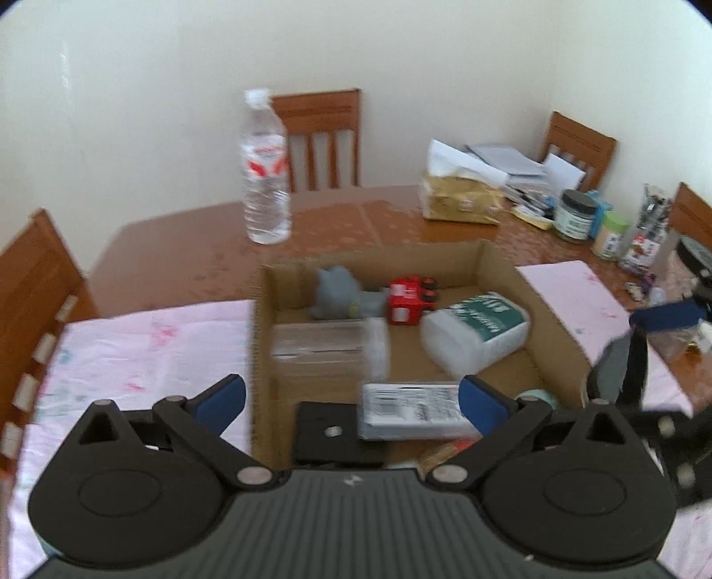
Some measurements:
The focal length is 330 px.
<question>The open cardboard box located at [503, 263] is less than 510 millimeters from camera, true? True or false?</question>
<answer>True.</answer>
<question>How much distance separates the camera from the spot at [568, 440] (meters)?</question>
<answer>I'd say 0.06 meters.</answer>
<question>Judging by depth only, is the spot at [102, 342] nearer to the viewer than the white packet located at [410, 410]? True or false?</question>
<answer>False.</answer>
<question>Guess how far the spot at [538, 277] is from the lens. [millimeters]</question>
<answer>407 millimeters from the camera.</answer>
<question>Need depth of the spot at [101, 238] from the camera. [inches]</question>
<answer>Around 44 inches.</answer>
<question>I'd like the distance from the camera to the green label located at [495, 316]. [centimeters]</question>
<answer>Roughly 27 centimeters from the viewpoint.</answer>
